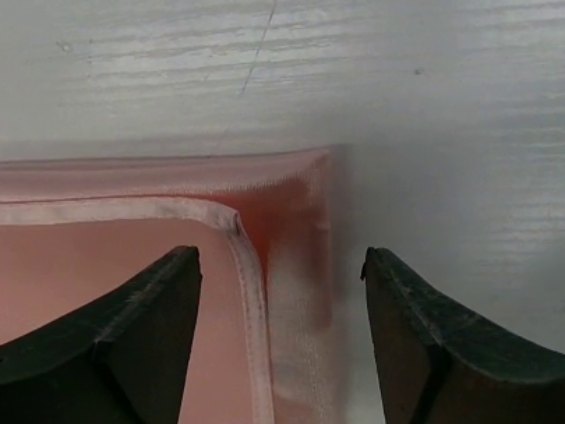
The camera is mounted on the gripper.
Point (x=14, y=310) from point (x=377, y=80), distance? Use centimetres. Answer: 15.6 centimetres.
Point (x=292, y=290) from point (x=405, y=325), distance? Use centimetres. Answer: 9.0 centimetres.
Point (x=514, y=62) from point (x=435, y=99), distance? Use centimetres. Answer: 2.3 centimetres.
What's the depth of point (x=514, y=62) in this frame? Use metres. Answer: 0.143 metres.
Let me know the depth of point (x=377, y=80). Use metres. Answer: 0.153 metres.
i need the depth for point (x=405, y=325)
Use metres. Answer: 0.092 metres.
